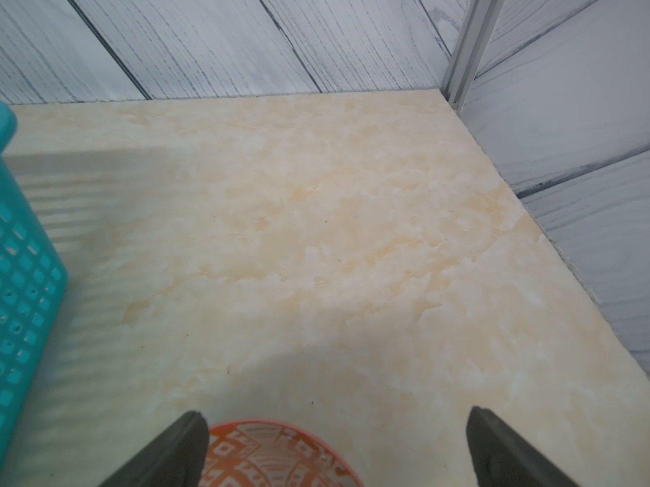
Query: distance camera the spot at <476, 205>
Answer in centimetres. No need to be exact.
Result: 27 centimetres.
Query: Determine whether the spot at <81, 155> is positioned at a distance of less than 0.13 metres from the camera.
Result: No.
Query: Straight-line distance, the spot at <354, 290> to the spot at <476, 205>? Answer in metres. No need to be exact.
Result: 0.16 metres.
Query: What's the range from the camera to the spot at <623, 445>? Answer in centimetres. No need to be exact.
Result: 15 centimetres.
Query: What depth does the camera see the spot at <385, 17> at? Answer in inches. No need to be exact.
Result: 14 inches.
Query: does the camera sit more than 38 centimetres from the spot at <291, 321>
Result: No.
